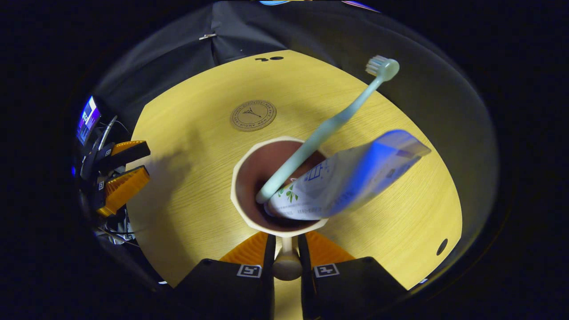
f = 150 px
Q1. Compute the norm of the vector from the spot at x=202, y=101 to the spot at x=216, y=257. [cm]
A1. Roughly 41 centimeters

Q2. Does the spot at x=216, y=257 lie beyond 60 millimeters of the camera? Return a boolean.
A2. True

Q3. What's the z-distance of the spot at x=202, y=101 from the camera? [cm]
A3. Roughly 31 centimeters

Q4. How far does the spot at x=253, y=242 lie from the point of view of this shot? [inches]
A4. Roughly 4 inches

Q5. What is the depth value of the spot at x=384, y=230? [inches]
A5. Roughly 6 inches

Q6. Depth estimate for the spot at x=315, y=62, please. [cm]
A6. Roughly 39 centimeters

